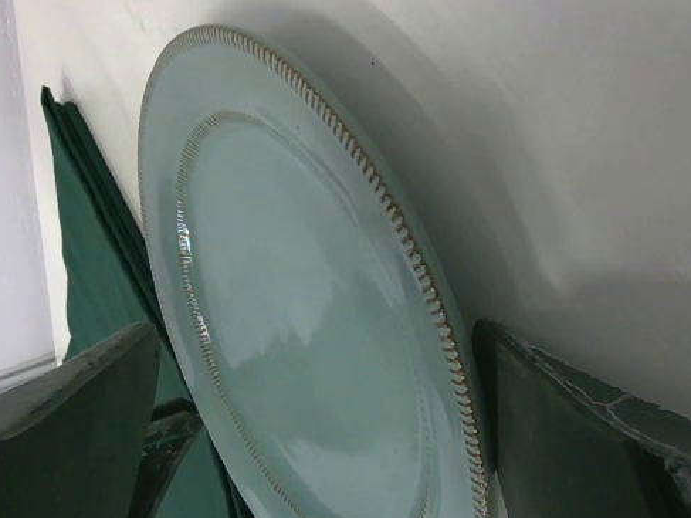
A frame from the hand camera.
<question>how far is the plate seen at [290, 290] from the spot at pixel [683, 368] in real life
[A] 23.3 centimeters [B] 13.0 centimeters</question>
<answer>[B] 13.0 centimeters</answer>
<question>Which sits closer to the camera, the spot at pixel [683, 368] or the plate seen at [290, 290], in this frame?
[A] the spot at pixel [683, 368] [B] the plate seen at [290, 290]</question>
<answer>[A] the spot at pixel [683, 368]</answer>
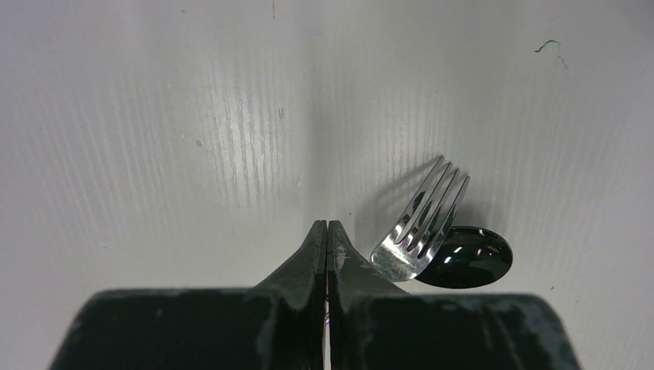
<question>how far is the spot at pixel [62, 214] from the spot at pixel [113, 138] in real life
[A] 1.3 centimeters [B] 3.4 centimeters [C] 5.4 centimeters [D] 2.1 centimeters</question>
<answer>[C] 5.4 centimeters</answer>
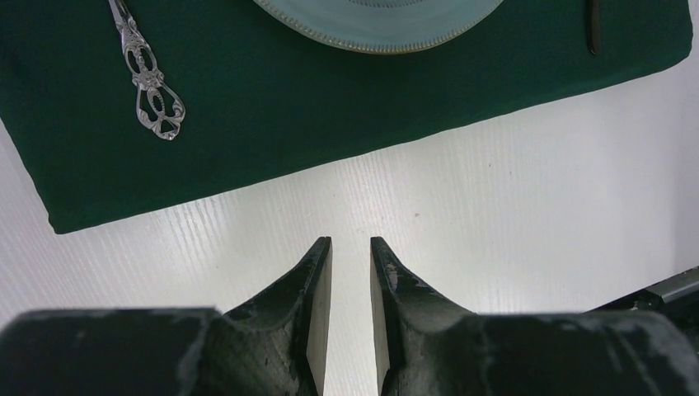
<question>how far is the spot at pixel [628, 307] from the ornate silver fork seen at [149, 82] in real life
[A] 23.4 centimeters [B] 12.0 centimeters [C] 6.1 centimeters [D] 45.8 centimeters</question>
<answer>[D] 45.8 centimeters</answer>
